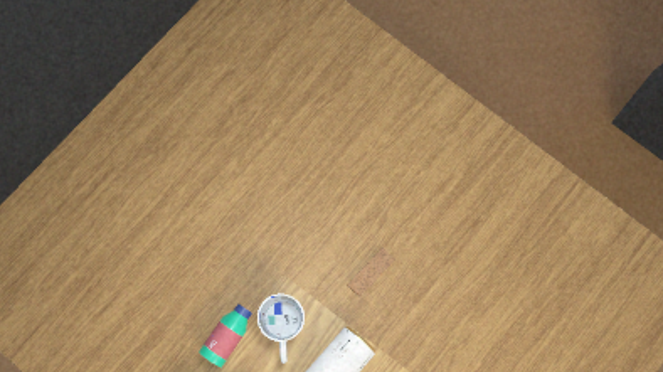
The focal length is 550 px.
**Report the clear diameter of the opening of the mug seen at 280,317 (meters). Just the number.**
0.070

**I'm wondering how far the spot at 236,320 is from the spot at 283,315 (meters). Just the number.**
0.087

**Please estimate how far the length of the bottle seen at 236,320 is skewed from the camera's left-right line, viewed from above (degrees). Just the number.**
57

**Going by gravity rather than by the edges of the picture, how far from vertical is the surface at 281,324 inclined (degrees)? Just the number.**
89

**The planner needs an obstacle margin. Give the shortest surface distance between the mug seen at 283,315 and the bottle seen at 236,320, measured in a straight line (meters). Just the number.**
0.016

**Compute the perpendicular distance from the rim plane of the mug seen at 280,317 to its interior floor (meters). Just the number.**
0.082

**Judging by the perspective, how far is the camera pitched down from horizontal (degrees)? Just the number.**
74

